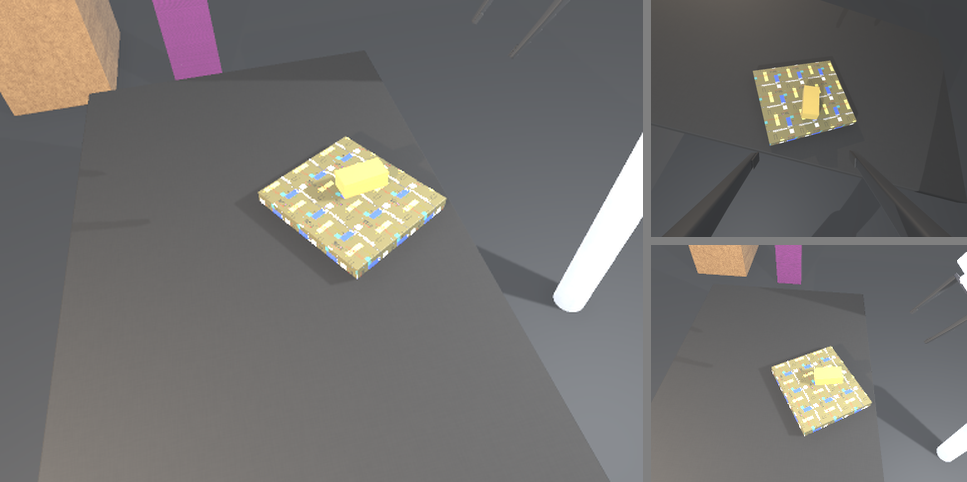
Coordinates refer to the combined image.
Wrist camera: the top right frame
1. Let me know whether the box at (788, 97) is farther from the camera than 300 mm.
Yep.
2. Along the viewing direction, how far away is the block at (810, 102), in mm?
Close to 391 mm.
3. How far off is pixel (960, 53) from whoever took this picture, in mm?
Approximately 1878 mm.
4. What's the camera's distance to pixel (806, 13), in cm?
I'd estimate 59 cm.
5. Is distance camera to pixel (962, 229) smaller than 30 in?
Nope.
